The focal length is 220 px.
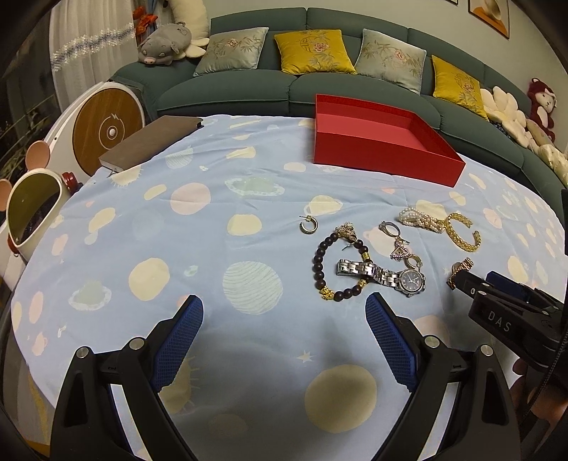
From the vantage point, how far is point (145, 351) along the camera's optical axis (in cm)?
6.3

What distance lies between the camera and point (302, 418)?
0.109 metres

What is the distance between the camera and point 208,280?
176 millimetres

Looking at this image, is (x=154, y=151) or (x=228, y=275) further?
(x=154, y=151)

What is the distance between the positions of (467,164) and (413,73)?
0.980 metres

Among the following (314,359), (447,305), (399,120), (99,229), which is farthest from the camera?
(399,120)

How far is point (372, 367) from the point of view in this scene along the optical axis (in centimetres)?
13.1

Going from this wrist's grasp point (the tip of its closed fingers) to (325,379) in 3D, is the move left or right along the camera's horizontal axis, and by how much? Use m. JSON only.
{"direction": "right", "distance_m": 0.028}

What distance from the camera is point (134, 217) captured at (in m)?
0.226

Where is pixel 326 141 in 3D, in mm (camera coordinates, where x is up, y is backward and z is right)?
(125, -262, 54)

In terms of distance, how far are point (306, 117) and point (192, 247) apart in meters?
0.869

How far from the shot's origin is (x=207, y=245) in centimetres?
20.1

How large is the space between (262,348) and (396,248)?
155mm

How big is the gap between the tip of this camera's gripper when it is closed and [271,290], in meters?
0.044

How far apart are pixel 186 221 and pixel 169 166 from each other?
0.139 m

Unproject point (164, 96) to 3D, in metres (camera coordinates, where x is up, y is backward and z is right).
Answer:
(0.750, -0.850, -0.638)

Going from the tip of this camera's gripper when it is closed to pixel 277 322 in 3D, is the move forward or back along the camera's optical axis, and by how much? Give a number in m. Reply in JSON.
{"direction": "forward", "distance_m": 0.025}

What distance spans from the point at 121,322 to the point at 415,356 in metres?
0.211

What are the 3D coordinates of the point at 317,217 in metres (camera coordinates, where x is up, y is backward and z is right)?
(0.021, -0.226, 0.033)

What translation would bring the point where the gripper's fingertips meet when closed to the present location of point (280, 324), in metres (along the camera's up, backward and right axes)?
(-0.029, -0.024, -0.003)

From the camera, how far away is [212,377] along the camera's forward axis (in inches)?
4.95

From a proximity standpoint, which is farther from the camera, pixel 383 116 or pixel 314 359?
pixel 383 116

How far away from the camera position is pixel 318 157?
11.15 inches

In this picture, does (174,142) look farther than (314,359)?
Yes

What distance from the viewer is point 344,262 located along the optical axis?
0.179 m

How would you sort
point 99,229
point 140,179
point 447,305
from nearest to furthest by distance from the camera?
point 447,305, point 99,229, point 140,179

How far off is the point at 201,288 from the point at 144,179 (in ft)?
0.730
